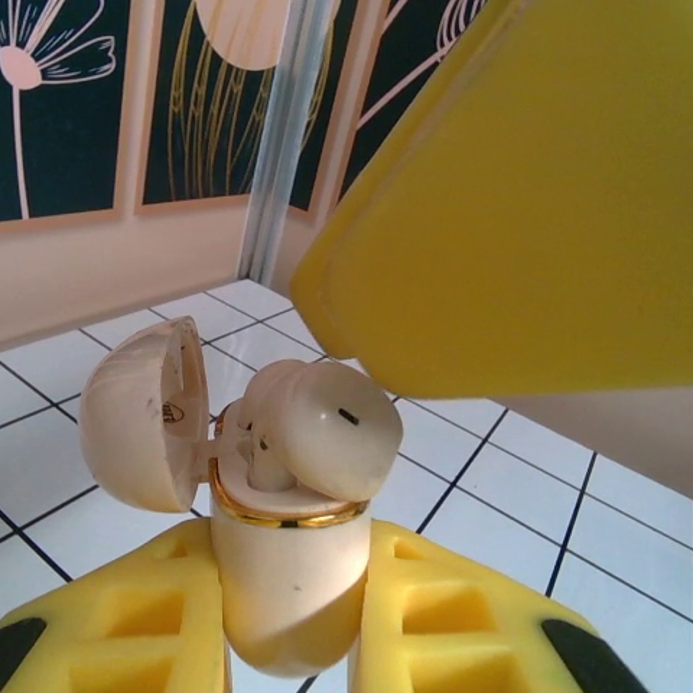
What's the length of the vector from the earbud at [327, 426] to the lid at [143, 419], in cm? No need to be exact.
Estimated: 2 cm.

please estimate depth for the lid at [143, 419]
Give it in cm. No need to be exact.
Its depth is about 7 cm.

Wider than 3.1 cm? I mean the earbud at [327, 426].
no

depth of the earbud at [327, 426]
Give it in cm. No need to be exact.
The depth is 6 cm.

